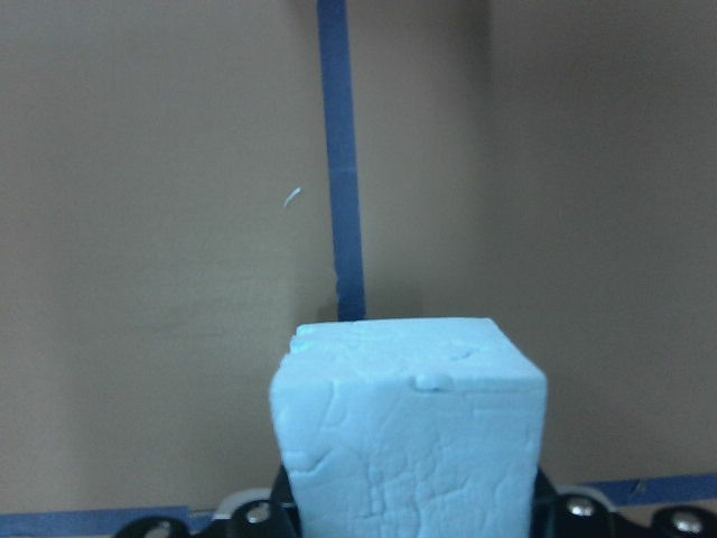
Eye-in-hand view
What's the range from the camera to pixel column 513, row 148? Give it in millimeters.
175 mm.
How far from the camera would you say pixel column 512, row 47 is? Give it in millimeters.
171 mm.
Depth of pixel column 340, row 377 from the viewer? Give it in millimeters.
108 mm.
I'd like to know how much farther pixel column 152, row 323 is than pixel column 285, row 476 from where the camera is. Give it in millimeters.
64 mm.
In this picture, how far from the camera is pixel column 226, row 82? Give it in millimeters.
173 mm.
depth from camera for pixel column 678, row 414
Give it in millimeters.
183 mm.
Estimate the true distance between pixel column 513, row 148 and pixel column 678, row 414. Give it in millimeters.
111 mm.
